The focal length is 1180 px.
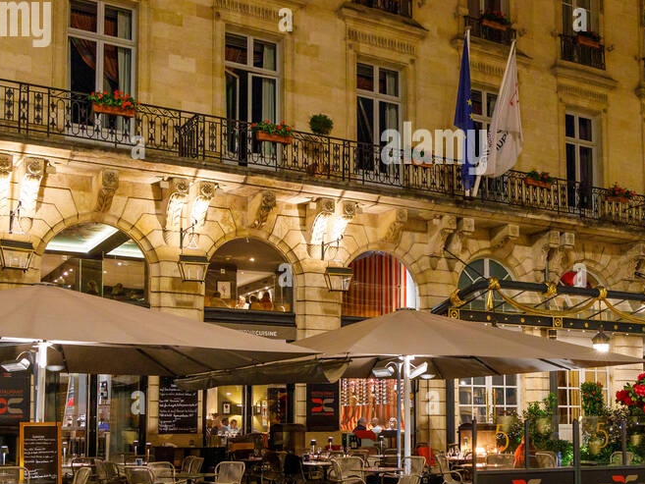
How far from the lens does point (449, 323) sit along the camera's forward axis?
1723cm

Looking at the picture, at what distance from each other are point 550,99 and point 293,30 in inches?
272

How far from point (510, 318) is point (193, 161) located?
20.7 feet

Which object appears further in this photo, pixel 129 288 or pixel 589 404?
pixel 589 404

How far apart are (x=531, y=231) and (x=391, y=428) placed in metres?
5.80

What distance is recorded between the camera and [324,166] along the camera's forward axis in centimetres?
2300

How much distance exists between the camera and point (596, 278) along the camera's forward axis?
27.2 metres

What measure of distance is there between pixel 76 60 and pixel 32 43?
0.95 m

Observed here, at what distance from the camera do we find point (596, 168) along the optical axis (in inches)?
1110

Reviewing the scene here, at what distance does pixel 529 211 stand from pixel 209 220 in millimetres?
7487

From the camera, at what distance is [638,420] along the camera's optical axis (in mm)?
19166

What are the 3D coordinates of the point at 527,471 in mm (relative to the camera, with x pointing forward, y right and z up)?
(16741, 2929, -3282)

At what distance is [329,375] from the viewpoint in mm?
17174

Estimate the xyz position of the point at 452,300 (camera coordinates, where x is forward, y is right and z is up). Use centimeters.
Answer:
(2115, 234, -106)

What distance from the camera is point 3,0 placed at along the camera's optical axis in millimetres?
20437

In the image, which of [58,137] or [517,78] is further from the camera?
[517,78]

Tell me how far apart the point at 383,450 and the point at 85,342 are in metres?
9.57

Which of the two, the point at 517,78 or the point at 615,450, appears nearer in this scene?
the point at 615,450

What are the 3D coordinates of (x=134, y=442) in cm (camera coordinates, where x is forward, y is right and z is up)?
(2085, -323, -344)

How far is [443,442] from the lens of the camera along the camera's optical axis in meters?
23.9

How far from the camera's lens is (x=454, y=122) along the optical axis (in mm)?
23914
